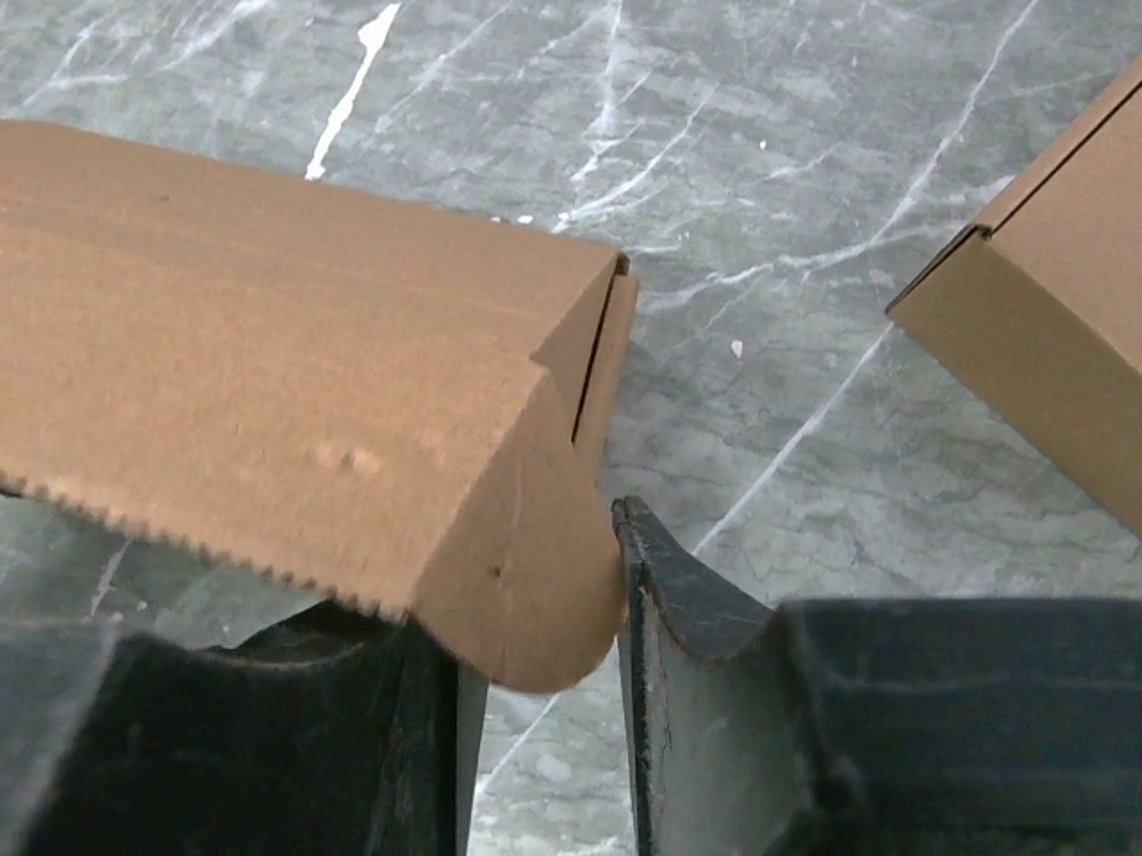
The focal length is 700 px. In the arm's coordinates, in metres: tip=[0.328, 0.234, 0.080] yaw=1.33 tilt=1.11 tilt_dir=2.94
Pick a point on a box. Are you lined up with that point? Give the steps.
Box: at (1028, 304)
Going straight down, the gripper lands at: (588, 528)
Offset right in the image ≈ 0.114 m
Offset up in the image ≈ 0.052 m
Image right, in the arm's axes = (cos(yaw), sin(yaw)) = (cos(1.33), sin(1.33)) = (0.238, 0.971)
Image up, in the arm's axes = (-sin(yaw), cos(yaw)) = (-0.971, 0.238)
Move = offset right × image right + offset up × image up = 0.114 × (0.238, 0.971) + 0.052 × (-0.971, 0.238) = (-0.023, 0.123) m
Goal = tip + move = (0.328, 0.234) + (-0.023, 0.123) = (0.305, 0.357) m
Length of the move = √((-0.023)² + 0.123²) = 0.125 m
Lined up (within 0.02 m)? 0.125 ≥ 0.02, so no
